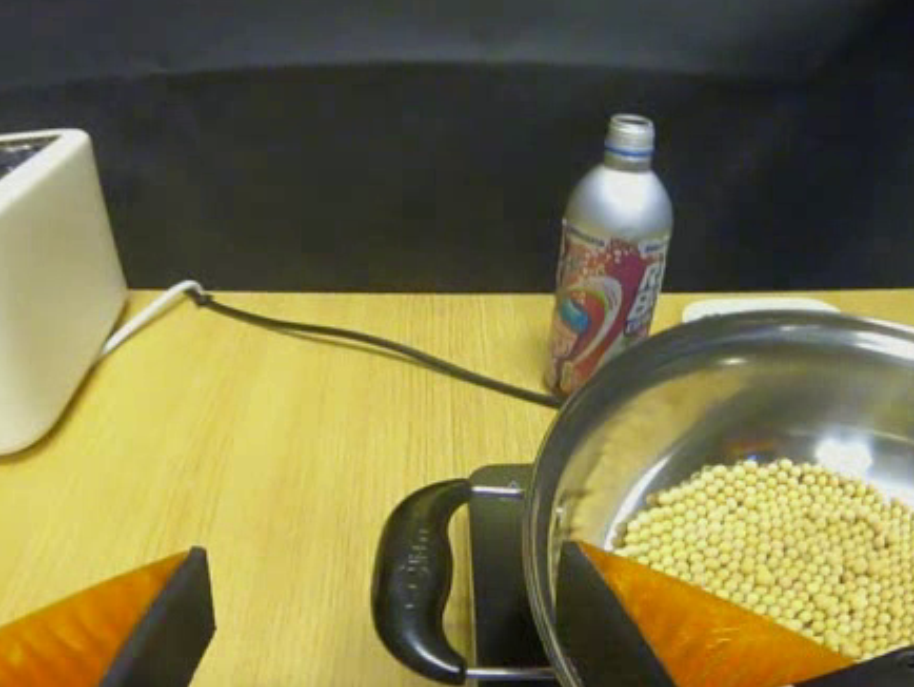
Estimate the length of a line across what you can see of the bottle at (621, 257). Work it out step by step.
Actual size ≈ 5.8 cm
Edge pixels: (558, 250), (667, 263)
Size in the image = √((667 - 558)² + (263 - 250)²) = 110 px
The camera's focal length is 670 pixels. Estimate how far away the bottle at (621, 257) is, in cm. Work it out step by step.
Depth = focal length · actual size / size in the image = 670 · 5.8 / 110 = 35.3 cm
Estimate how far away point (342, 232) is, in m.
0.591
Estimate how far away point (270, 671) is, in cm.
22.3
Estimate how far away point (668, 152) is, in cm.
55.7
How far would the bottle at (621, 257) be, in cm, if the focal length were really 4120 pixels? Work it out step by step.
Depth = focal length · actual size / size in the image = 4120 · 5.8 / 110 = 217.2 cm
